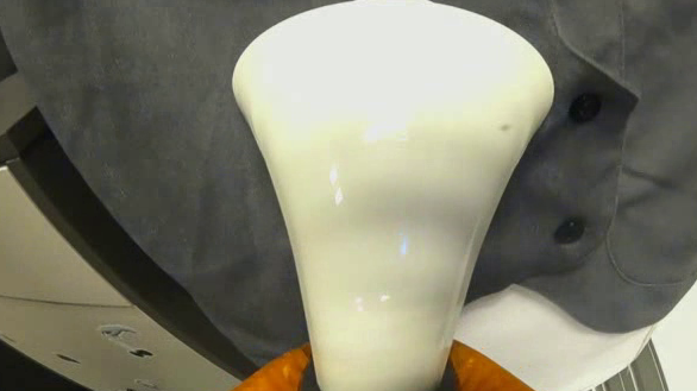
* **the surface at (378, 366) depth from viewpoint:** 100 mm.
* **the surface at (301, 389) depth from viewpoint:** 103 mm.
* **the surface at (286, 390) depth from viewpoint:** 104 mm.
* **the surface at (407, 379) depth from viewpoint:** 99 mm.
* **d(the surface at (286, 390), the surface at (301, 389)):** 5 mm.
